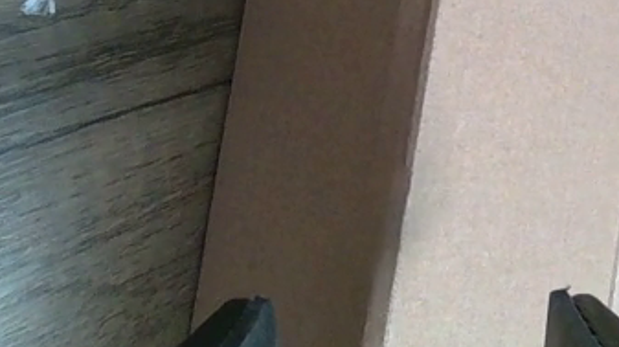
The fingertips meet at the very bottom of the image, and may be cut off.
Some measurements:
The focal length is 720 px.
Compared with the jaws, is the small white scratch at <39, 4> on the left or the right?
Left.

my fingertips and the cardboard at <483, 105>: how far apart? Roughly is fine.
4 cm.

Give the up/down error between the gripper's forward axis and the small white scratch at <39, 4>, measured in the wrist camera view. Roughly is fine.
Up 3 cm.

